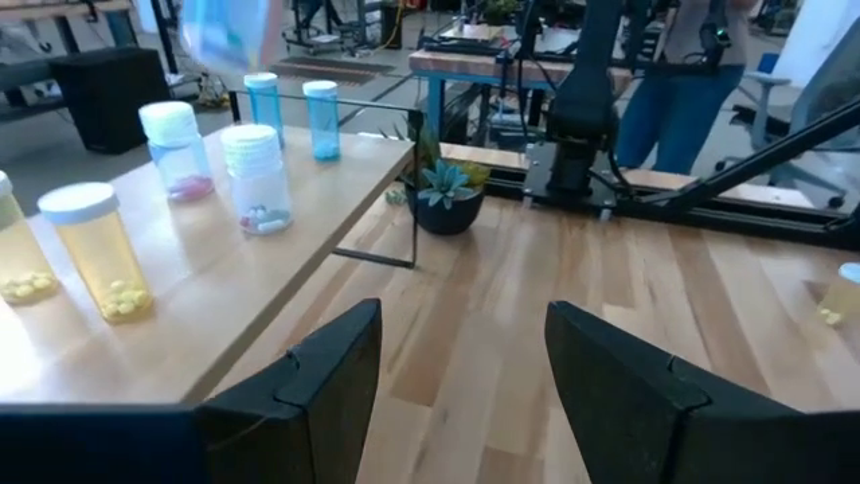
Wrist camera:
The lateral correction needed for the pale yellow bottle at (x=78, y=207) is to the left.
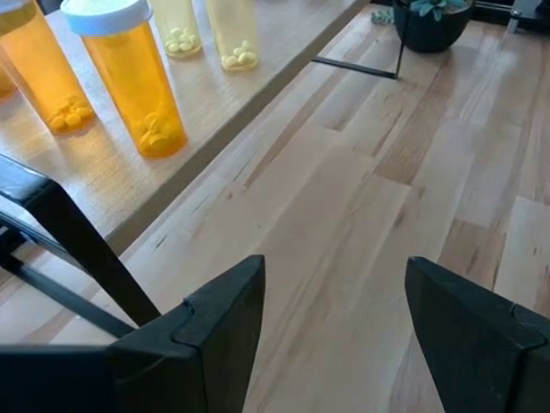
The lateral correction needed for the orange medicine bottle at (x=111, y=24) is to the left.
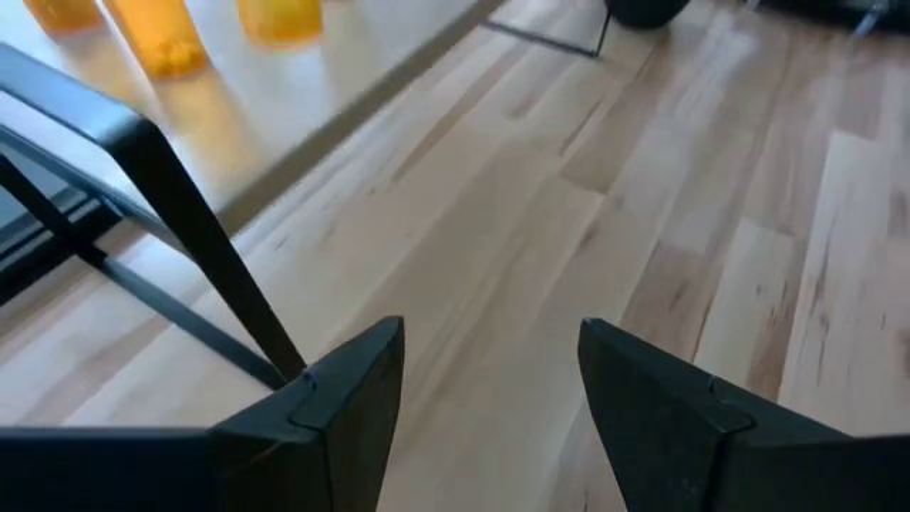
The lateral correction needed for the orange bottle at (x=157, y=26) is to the left.
